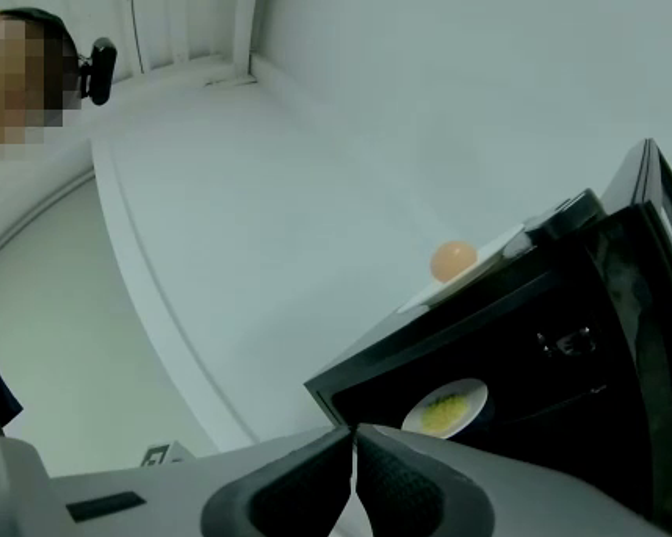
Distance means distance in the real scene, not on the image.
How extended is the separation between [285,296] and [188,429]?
0.593 metres

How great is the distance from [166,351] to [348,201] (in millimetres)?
894

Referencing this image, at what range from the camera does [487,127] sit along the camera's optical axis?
58.5cm

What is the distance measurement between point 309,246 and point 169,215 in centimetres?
55.8

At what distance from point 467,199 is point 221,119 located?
1.226 metres

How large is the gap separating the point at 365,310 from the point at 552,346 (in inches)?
27.18

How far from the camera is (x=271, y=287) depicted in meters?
0.808

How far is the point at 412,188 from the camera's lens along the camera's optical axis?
88.7 cm

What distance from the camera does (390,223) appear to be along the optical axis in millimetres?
1032

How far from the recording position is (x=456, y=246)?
22.2 centimetres

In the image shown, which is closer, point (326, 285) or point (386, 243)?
point (326, 285)

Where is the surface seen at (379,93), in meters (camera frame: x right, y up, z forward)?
(0.150, 0.676, 0.816)

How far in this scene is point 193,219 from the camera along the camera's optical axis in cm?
85.0

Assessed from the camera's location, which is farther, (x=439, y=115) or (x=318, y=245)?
(x=318, y=245)

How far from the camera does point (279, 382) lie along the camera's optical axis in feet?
2.229

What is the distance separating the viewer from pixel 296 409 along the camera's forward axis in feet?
2.144

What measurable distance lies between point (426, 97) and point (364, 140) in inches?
12.80

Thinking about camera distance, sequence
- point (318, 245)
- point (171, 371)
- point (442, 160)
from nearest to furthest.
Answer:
point (171, 371)
point (442, 160)
point (318, 245)

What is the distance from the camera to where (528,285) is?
145 millimetres

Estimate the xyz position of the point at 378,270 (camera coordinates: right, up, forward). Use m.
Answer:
(0.168, -0.004, 0.935)

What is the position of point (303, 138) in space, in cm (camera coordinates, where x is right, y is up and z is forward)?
(-17.3, 66.2, 116.6)

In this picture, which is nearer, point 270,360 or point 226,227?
point 270,360

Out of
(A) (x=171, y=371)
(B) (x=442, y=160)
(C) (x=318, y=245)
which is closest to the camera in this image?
(A) (x=171, y=371)
